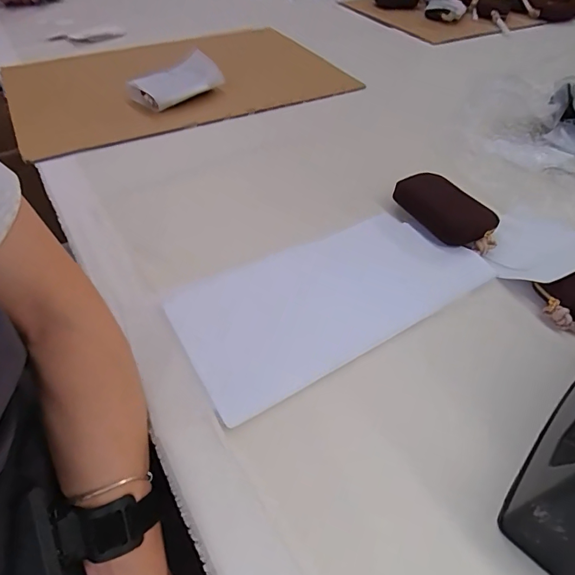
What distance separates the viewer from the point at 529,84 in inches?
27.36

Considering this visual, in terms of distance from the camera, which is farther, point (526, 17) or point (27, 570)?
point (526, 17)

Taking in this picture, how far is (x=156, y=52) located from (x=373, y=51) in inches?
21.17

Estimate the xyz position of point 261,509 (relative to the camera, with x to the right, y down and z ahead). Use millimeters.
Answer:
(-18, 152, 283)

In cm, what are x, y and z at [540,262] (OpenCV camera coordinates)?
(26.1, -2.5, 42.7)

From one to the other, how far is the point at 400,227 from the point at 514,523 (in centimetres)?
31.6

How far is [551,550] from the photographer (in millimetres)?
248

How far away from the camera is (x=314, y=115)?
2.308ft

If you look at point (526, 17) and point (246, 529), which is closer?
point (246, 529)

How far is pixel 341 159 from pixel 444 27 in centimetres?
58.8

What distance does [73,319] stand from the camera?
28.6cm

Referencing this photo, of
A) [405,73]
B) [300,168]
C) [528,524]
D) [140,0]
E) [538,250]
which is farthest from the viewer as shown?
[140,0]

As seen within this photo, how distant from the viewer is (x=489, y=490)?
0.29 meters

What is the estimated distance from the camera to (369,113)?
0.69m

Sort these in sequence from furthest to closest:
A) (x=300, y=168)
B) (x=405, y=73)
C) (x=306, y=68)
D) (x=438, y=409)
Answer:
(x=405, y=73), (x=306, y=68), (x=300, y=168), (x=438, y=409)

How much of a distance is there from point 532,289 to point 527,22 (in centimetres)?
99.3

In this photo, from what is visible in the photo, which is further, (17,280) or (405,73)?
(405,73)

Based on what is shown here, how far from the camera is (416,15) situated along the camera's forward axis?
0.99 metres

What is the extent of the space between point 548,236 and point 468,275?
0.12m

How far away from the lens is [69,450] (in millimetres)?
284

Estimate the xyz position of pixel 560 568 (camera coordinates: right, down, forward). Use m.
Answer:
(0.165, 0.170, 0.250)

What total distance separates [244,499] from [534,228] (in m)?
0.43

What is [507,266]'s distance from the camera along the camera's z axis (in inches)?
17.22
